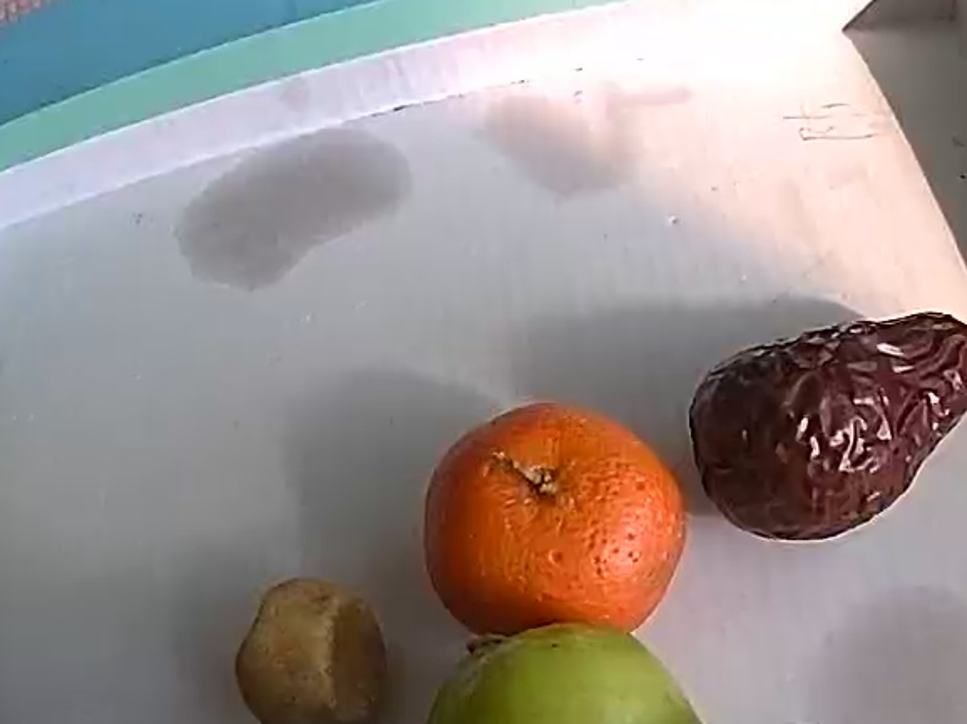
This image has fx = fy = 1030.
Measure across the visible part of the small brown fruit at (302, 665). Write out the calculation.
Physical size ≈ 2.5 cm
Opposite edges: (236, 684), (384, 642)
Size in the image = √((384 - 236)² + (684 - 642)²) = 154 px
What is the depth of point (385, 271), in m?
0.218
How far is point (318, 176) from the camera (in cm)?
23.8
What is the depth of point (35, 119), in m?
0.234
